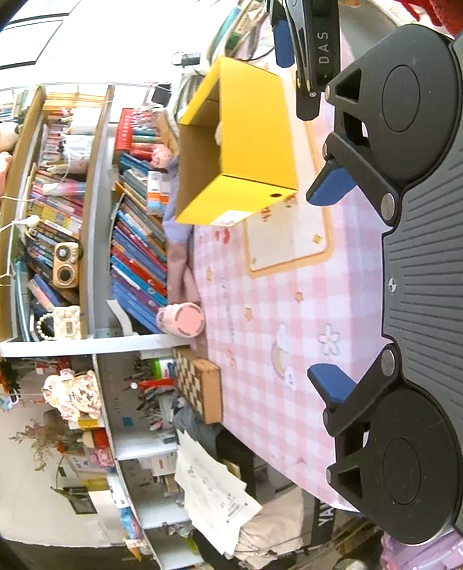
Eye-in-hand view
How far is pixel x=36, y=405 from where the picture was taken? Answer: 0.679 meters
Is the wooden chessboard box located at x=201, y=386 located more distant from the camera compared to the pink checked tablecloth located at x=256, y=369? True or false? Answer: true
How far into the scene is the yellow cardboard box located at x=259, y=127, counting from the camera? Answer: 0.328 meters
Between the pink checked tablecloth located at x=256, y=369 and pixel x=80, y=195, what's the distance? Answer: 0.762 meters
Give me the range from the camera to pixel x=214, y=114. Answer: 0.478 meters
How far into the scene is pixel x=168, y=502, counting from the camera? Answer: 0.869 meters
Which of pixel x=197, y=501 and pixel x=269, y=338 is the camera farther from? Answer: pixel x=197, y=501
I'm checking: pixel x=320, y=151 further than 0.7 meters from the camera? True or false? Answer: false
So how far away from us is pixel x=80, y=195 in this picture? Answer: 0.718 meters
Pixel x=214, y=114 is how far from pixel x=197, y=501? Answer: 1.055 meters
